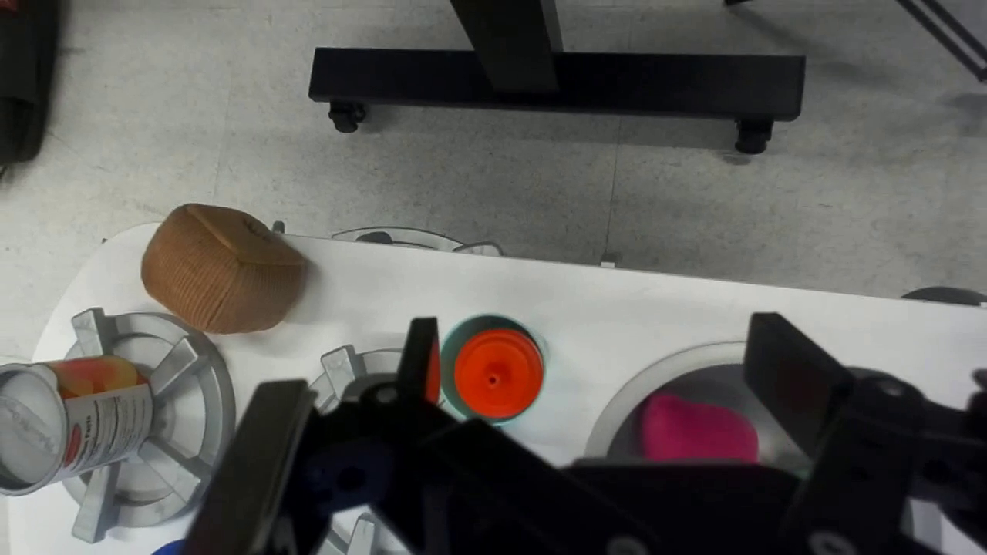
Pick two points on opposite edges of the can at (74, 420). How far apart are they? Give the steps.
True size ≈ 5.9 cm
Endpoints: (69, 360), (79, 474)
Size in pixels = √((79 - 69)² + (474 - 360)²) = 114 px
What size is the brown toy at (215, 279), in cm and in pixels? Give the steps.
True size ≈ 6.7 cm
Endpoints: (186, 322), (258, 220)
Size in pixels = √((258 - 186)² + (322 - 220)²) = 125 px
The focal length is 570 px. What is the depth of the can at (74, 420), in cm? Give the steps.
Distance from the camera = focal length × true size / size in pixels = 570 × 5.9 / 114 = 29.5 cm
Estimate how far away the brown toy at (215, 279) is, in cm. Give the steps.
Distance from the camera = focal length × true size / size in pixels = 570 × 6.7 / 125 = 30.6 cm
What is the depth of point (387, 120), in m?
0.846
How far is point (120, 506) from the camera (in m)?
0.349
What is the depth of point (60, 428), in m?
0.288
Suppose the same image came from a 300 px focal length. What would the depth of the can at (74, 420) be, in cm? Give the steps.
Distance from the camera = focal length × true size / size in pixels = 300 × 5.9 / 114 = 15.5 cm
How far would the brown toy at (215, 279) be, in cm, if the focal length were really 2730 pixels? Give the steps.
Distance from the camera = focal length × true size / size in pixels = 2730 × 6.7 / 125 = 146.3 cm
